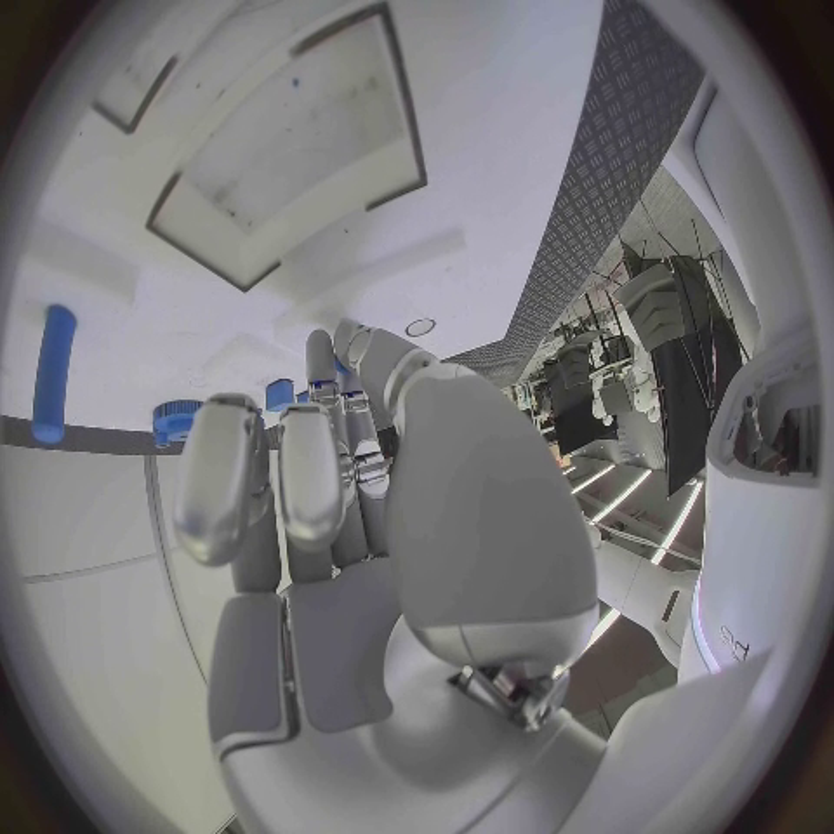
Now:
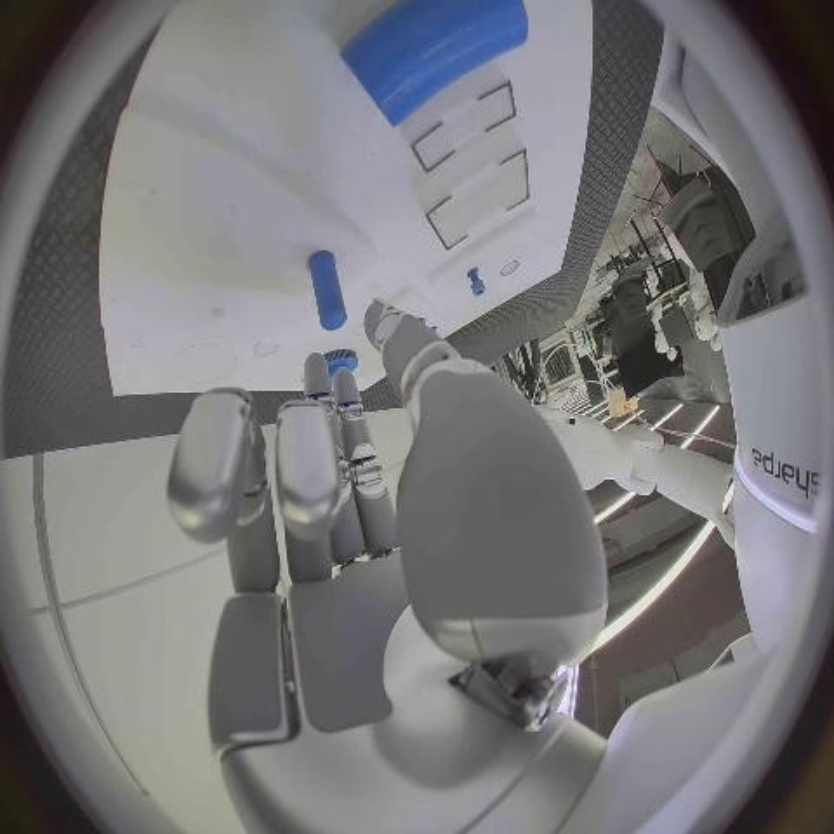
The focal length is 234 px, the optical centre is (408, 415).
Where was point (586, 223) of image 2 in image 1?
[550, 280]
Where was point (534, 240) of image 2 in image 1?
[464, 290]
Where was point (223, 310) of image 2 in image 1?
out of view
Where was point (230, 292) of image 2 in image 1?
out of view
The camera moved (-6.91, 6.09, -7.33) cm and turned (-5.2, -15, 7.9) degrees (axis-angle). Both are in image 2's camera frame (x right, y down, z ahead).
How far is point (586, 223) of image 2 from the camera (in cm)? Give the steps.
In image 1: (550, 280)
Lens distortion: too large to triangulate
Depth ~ 18.8 cm
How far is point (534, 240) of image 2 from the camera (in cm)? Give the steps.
In image 1: (464, 290)
Lens distortion: too large to triangulate
Depth ~ 19.6 cm
